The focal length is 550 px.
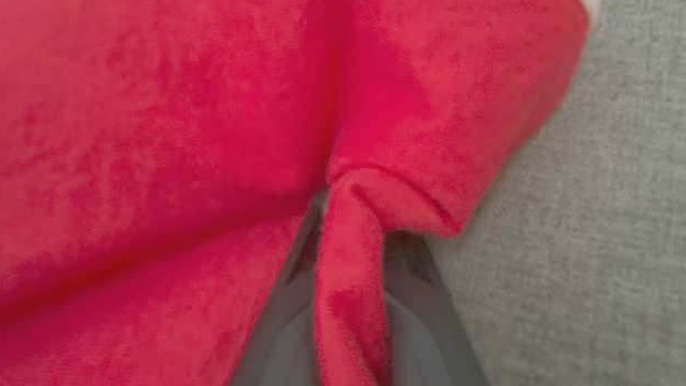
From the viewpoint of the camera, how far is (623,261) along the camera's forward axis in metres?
0.085

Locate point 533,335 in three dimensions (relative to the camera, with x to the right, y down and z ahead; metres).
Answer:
(0.030, 0.022, 0.083)

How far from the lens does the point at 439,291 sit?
78mm

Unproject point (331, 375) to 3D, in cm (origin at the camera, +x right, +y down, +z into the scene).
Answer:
(-0.1, 2.3, 7.0)

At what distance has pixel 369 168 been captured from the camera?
8.6 cm

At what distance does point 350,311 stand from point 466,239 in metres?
0.028

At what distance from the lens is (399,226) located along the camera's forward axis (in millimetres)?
85

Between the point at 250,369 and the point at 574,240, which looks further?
the point at 574,240

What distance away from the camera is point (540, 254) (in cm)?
8.9

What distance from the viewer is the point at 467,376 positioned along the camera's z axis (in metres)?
0.065

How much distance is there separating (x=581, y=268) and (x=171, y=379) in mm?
69

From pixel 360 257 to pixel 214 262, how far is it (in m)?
0.032

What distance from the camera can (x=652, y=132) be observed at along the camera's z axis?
0.311 feet

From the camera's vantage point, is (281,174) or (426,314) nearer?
(426,314)

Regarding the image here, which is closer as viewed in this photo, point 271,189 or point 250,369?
point 250,369

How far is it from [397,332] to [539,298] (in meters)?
0.027

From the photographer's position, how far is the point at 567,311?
0.083 meters
